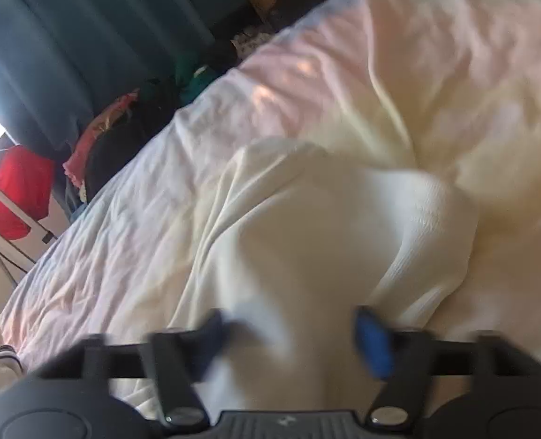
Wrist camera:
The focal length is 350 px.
depth from camera for the spot at pixel [84, 141]
A: 169 cm B: 117 cm
B
Relative to the camera, is the spot at pixel [170, 384] farther off than the spot at pixel [172, 46]?
A: Yes B: No
B
Depth order question: does the spot at pixel [536, 392] come after the spot at pixel [500, 353] going away from the camera?
A: Yes B: No
B
What's the camera's distance to the spot at pixel [451, 141]?
A: 42 cm B: 22 cm C: 11 cm D: 80 cm
B
Tell me the distance from the viewpoint to the spot at pixel [540, 292].
A: 18 cm B: 12 cm
B
